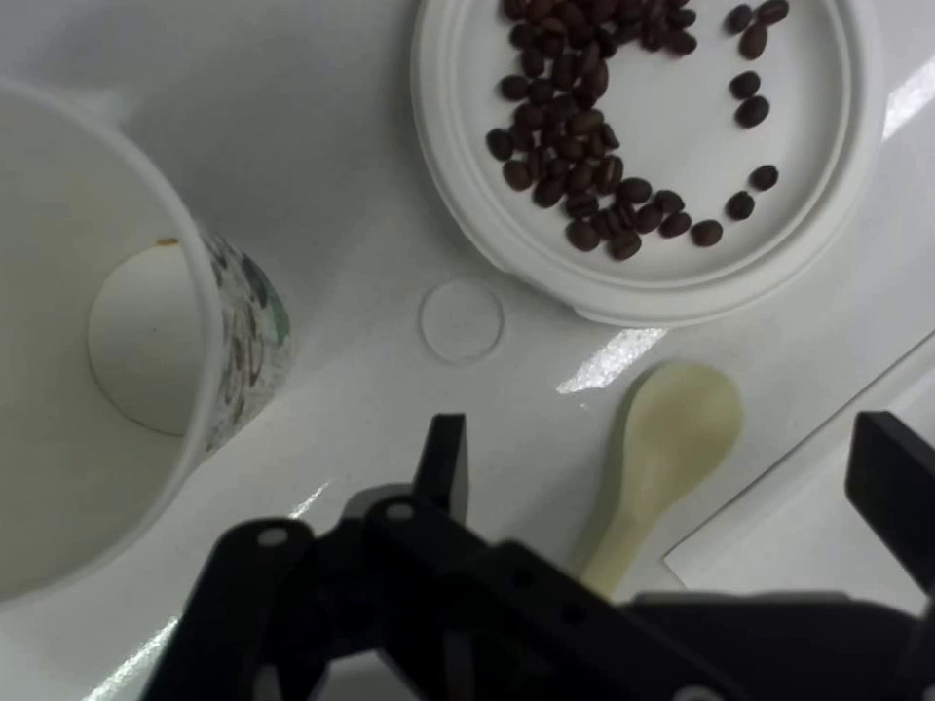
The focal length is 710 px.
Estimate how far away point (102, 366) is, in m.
0.216
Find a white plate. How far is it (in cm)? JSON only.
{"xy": [666, 105], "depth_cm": 23.5}
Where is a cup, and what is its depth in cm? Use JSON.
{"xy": [95, 344], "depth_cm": 21.5}
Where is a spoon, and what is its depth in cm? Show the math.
Position in the image: (684, 410)
Edges: (582, 539), (722, 373)
Apparent size = sqrt((722 - 582)^2 + (539 - 373)^2) = 217 px
Real size: about 7.2 cm
Distance from the camera = focal length * real size / apparent size = 710 * 7.2 / 217 = 23.6 cm
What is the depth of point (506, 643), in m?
0.084
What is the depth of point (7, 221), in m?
0.158
